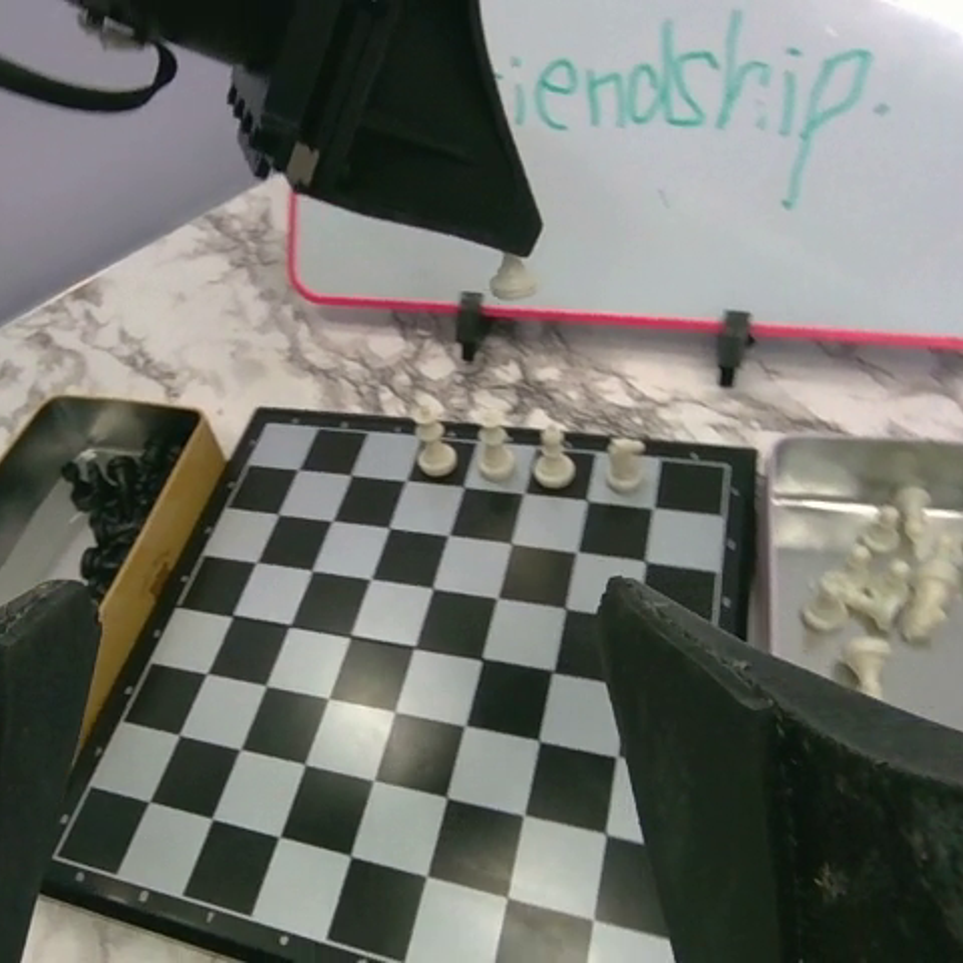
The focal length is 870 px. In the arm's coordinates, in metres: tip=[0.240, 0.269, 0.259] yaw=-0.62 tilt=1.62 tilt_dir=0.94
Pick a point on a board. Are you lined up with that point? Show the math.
Board: at (348, 793)
Going straight down, the gripper lands at: (477, 961)
Gap right in the image ≈ -0.048 m
Gap up in the image ≈ 0.066 m
Image right, in the arm's axes = (cos(yaw), sin(yaw)) = (cos(-0.62), sin(-0.62)) = (0.814, -0.581)
Image up, in the arm's axes = (-sin(yaw), cos(yaw)) = (0.581, 0.814)
Move = gap right * image right + gap up * image up = -0.048 * (0.814, -0.581) + 0.066 * (0.581, 0.814) = (-0.001, 0.082) m
New position = tip + move = (0.240, 0.269) + (-0.001, 0.082) = (0.239, 0.351) m
Distance to move = sqrt((-0.001)^2 + 0.082^2) = 0.082 m
Lined up (within 0.02 m)? 0.082 >= 0.02, so no
